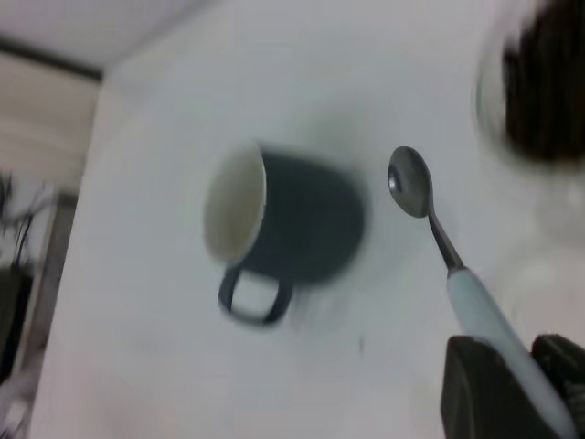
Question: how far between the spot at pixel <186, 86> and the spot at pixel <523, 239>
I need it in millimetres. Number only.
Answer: 466

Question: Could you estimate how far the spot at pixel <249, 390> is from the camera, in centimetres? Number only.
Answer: 45.4

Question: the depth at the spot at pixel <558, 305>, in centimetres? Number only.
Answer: 27.3

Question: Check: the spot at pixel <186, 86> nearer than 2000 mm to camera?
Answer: yes

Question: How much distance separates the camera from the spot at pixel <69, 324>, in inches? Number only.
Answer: 32.5

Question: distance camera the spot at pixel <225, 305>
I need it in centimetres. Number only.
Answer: 38.2

